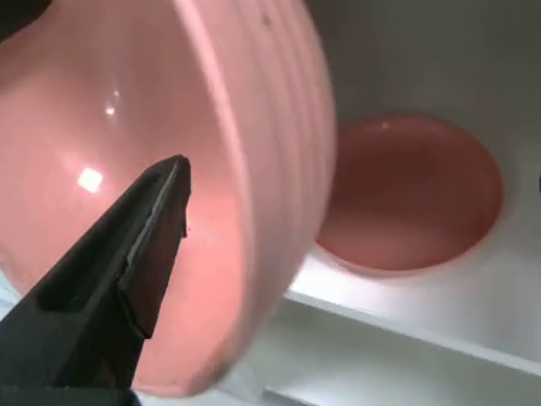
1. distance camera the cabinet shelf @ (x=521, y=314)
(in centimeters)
About 30.2 cm from the camera.
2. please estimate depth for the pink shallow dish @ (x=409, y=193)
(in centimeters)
Somewhere near 36.8 cm.
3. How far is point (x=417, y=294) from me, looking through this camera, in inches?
Depth: 12.9 in.
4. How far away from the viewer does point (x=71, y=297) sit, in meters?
That's 0.086 m.
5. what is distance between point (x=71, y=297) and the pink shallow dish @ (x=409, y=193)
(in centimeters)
Estimated: 31.8 cm.
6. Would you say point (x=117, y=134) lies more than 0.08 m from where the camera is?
Yes
